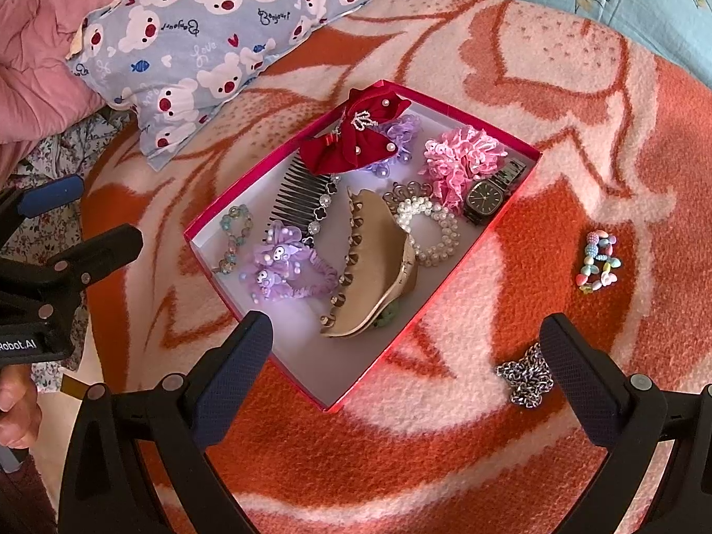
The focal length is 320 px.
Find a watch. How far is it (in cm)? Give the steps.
Location: (486, 195)
Edges: (479, 180), (505, 198)
Span in pixels = √((505 − 479)² + (198 − 180)²) = 32 px
True span ≈ 2.7 cm
Distance from the camera = focal length × true span ÷ span in pixels = 320 × 2.7 ÷ 32 = 27.0 cm
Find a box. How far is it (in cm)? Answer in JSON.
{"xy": [319, 367], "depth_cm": 20.6}
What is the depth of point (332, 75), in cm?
42.0
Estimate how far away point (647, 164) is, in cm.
29.7
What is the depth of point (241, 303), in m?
0.233
